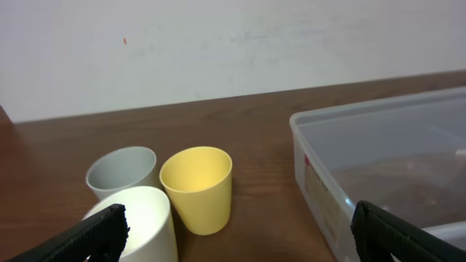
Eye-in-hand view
how much further does the gripper need to advance to be level with the container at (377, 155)
[A] 24 centimeters [B] 41 centimeters [C] 70 centimeters [D] 119 centimeters

[A]

Is the target, the container, left or right of where the fingers are?
[A] right [B] left

[A]

